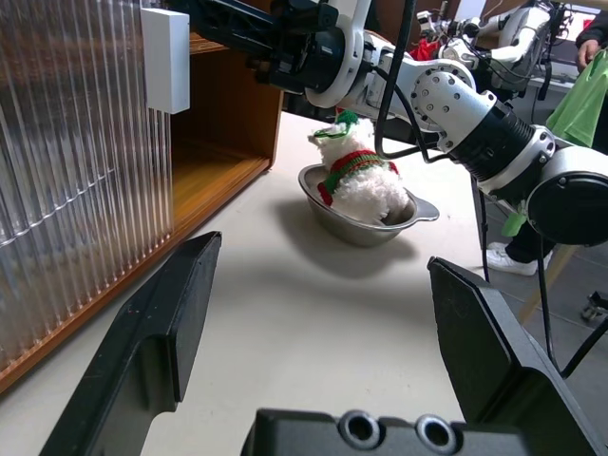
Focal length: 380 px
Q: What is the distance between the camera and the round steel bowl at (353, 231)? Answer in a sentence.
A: The picture puts the round steel bowl at (353, 231) at a depth of 37.0 centimetres.
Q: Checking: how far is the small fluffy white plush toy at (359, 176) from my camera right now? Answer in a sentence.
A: The range from the camera to the small fluffy white plush toy at (359, 176) is 37.9 centimetres.
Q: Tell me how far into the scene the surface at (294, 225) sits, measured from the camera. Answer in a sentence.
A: The surface at (294, 225) has a depth from the camera of 40.6 centimetres.
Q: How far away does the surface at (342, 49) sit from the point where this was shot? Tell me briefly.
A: The depth of the surface at (342, 49) is 26.4 centimetres.
